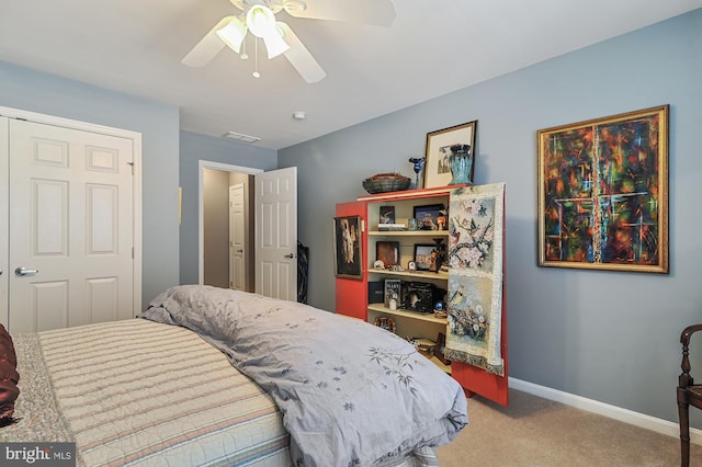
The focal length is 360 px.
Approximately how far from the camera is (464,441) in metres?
2.10

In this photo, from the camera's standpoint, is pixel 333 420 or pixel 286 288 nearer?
pixel 333 420

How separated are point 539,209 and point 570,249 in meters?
0.35

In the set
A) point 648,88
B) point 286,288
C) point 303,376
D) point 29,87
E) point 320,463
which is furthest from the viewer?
point 286,288

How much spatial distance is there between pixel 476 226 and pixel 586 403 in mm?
1410

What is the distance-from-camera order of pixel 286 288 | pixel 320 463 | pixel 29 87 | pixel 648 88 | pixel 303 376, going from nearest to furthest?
pixel 320 463 → pixel 303 376 → pixel 648 88 → pixel 29 87 → pixel 286 288

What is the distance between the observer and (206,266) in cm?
591

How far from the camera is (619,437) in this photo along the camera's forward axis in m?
2.12

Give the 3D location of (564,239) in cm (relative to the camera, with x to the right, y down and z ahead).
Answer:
(150, 4, 256)

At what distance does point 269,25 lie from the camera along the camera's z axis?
1.74 m

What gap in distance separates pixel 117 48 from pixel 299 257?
2.83 meters

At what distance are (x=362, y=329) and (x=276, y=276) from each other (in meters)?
3.19

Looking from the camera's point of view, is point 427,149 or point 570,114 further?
point 427,149

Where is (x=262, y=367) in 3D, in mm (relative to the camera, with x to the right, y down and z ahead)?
(-321, 489, 1319)

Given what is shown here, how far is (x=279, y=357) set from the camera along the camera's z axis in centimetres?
130

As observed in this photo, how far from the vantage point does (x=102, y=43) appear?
7.76 feet

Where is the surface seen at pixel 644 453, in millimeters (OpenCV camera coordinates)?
(1600, 1199, 1978)

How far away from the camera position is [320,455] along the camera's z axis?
1.01 meters

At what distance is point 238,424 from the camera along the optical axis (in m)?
1.05

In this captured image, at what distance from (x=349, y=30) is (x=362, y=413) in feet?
6.84

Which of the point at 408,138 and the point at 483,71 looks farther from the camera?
the point at 408,138

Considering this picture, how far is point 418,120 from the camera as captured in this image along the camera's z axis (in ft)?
11.3

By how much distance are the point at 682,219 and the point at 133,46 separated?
3584 millimetres
